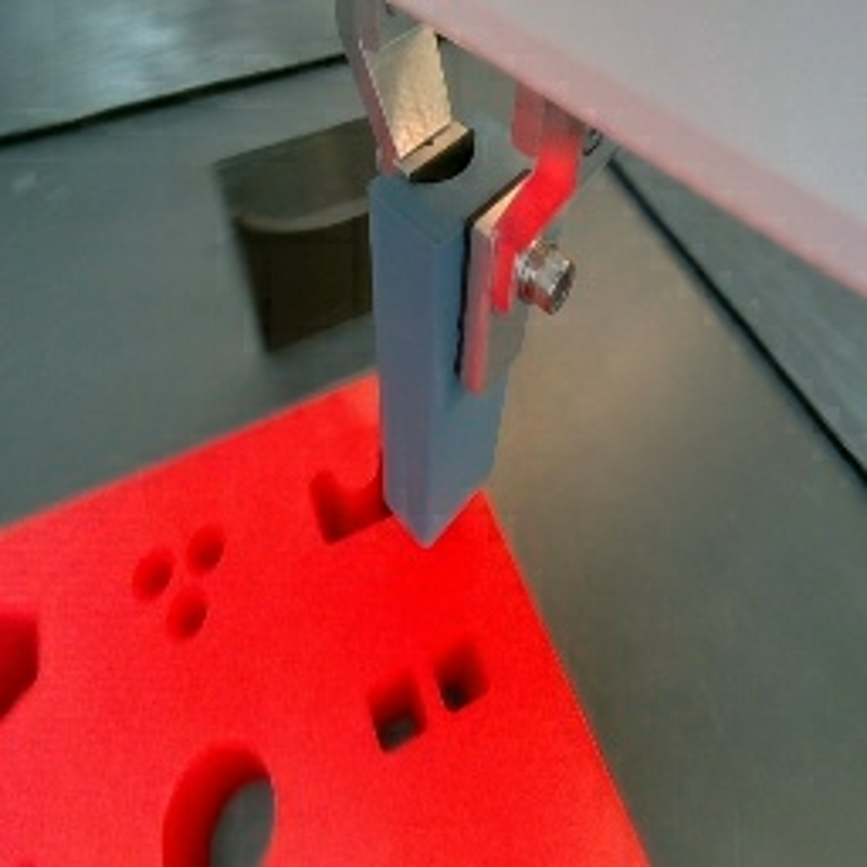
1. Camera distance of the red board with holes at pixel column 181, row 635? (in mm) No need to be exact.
201 mm
